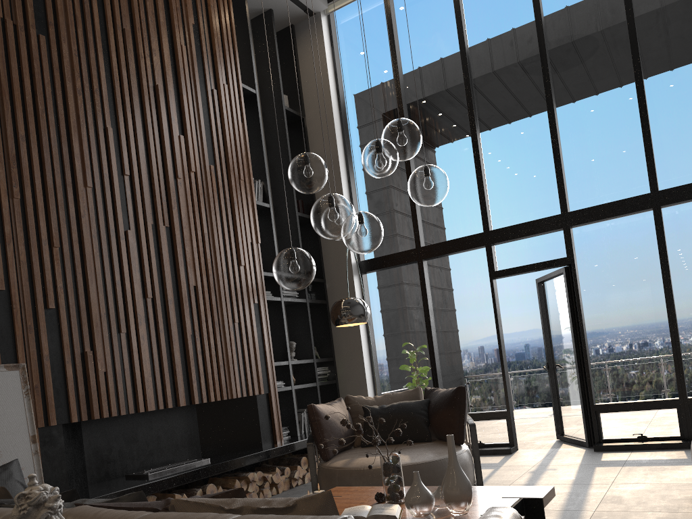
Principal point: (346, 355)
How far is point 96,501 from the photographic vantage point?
85.6 inches

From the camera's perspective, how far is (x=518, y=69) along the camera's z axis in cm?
657

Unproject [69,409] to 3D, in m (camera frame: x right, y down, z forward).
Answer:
(-2.01, 0.39, 4.30)

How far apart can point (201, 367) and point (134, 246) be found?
122cm

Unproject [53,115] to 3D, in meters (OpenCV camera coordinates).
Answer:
(-2.21, -1.81, 4.47)

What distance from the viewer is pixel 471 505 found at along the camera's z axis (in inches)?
122

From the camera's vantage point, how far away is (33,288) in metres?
4.19

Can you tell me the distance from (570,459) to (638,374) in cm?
118

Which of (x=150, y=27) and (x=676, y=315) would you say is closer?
(x=150, y=27)

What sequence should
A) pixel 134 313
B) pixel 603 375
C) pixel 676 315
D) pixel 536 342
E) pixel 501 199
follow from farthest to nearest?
pixel 536 342 > pixel 501 199 > pixel 603 375 > pixel 676 315 > pixel 134 313

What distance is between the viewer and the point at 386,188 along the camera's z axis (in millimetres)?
7492

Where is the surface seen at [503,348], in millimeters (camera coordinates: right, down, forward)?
(1790, -85, 6739)

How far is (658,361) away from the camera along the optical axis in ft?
19.6

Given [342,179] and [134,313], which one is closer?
[134,313]

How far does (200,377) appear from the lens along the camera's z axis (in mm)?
5421

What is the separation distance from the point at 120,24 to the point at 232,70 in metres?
1.45

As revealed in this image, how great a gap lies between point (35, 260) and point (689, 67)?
611 cm

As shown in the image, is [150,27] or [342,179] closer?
[150,27]

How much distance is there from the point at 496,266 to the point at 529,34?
2536mm

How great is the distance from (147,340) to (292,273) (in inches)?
91.3

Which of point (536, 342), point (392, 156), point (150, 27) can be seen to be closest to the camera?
point (392, 156)

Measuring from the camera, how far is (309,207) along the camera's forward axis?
7.75m

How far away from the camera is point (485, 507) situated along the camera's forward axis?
3.02 metres
